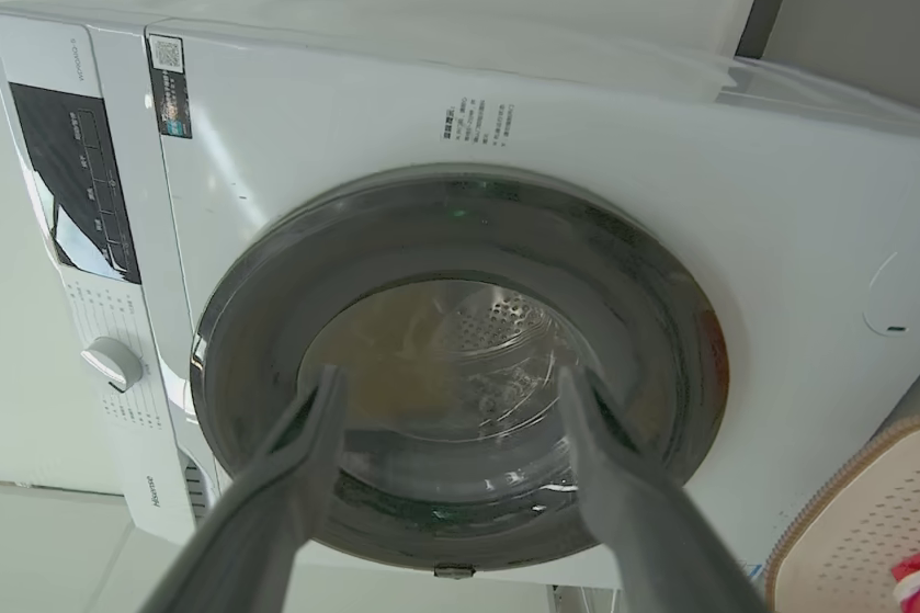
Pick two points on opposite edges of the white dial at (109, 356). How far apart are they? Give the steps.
Actual size ~ 5.3 cm
Edges: (94, 341), (135, 382)
Apparent size = sqrt((135 - 94)**2 + (382 - 341)**2) = 58 px
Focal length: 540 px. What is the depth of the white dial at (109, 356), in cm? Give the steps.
Distance = focal length * actual size / apparent size = 540 * 5.3 / 58 = 49.3 cm
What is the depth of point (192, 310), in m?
0.485
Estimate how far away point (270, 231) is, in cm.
39.3
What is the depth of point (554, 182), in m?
0.385
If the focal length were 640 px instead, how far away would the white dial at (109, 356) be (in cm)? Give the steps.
Distance = focal length * actual size / apparent size = 640 * 5.3 / 58 = 58.5 cm
